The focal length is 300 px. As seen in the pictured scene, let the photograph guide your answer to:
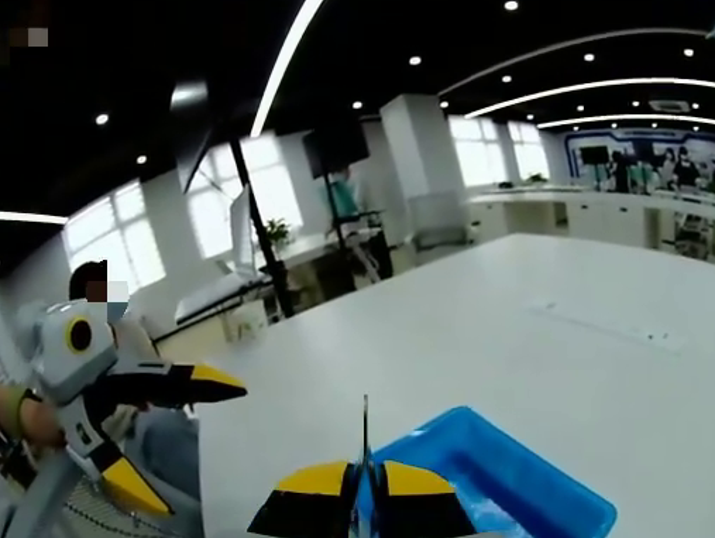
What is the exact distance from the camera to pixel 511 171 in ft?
17.776

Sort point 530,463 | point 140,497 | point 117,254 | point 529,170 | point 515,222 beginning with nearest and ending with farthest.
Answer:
point 140,497 → point 530,463 → point 515,222 → point 117,254 → point 529,170

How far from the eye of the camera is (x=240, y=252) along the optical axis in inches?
34.32

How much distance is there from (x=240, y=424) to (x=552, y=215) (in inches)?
156.64

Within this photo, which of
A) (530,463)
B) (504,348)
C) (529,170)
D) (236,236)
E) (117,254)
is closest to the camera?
(530,463)

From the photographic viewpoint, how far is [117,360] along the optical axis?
7.52 inches

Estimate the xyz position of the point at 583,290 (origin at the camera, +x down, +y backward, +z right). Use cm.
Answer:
(2.2, -47.0, 44.9)

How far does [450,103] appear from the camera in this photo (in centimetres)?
464.8

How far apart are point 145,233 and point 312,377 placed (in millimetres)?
4295

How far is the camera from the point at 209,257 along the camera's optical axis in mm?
3877

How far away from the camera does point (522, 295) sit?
1.709 ft

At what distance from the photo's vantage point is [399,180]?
433.5cm

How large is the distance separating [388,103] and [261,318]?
4.281 m

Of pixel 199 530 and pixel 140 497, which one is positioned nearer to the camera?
pixel 140 497

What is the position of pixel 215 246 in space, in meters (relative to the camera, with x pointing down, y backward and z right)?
(-0.379, -3.899, -2.013)

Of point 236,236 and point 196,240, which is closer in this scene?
point 236,236

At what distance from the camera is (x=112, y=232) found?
10.612 ft

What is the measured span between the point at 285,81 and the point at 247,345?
347.6cm

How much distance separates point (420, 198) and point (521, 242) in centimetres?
162.6

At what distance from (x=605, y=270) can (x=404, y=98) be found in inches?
152.21

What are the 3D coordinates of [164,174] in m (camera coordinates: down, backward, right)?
(-1.490, -3.517, -2.759)

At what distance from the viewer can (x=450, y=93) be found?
4124mm

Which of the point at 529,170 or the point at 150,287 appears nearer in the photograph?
the point at 150,287
